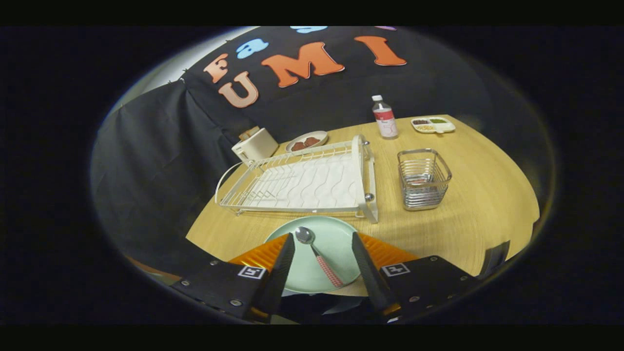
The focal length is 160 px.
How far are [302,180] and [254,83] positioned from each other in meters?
0.69

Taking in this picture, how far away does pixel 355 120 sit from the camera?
699 mm

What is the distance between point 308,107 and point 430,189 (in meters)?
0.70

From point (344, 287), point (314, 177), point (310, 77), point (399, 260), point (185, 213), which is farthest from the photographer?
point (185, 213)

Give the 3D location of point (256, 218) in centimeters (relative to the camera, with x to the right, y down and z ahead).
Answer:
(-18.5, 12.9, 45.3)

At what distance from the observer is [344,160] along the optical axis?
0.48 m

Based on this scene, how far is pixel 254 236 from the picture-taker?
0.40 metres

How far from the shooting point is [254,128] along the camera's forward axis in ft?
2.29

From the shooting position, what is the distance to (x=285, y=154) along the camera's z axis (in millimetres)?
543

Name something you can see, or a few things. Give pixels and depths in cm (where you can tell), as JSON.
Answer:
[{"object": "pale green plate", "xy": [331, 243], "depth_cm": 28.3}, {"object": "white toaster", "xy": [254, 144], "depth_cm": 66.2}, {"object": "wire basket", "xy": [423, 179]}, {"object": "divided snack tray", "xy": [433, 125], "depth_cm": 42.6}, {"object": "white dish rack", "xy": [302, 183], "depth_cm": 48.6}, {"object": "red label", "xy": [385, 118], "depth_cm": 42.1}]

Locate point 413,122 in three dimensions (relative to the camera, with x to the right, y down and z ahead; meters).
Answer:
(0.373, -0.263, 0.492)

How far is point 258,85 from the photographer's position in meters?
0.67

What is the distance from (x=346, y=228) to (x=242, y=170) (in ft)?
2.35

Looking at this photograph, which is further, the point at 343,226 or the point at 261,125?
the point at 261,125

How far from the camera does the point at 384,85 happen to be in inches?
20.67

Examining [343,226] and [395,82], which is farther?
[395,82]

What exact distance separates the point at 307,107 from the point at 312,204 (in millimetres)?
591

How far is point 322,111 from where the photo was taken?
718mm
